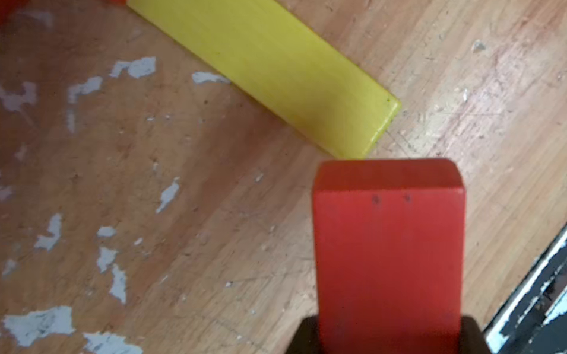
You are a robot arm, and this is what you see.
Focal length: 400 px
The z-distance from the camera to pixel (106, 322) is 18 centimetres.
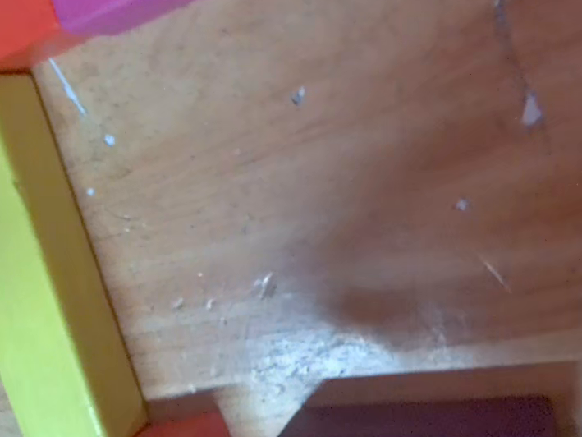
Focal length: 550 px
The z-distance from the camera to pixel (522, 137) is 10 centimetres.
